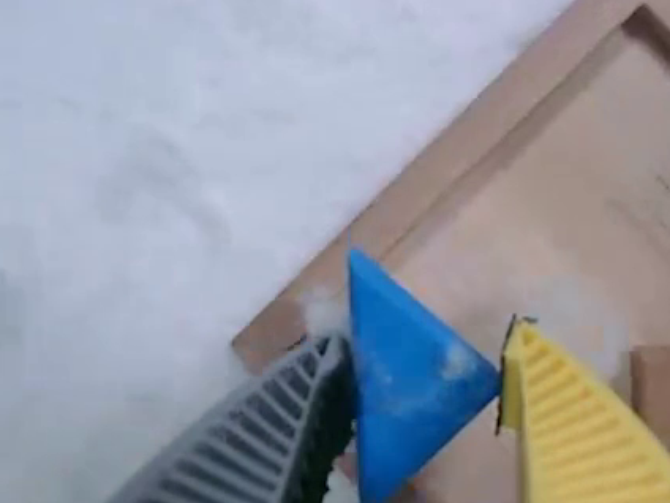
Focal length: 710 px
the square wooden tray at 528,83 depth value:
6 inches
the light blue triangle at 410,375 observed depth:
5 inches
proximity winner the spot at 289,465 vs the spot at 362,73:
The spot at 289,465
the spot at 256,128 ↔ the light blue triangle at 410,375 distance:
3 inches
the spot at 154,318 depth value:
7 inches
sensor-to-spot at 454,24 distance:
6 inches
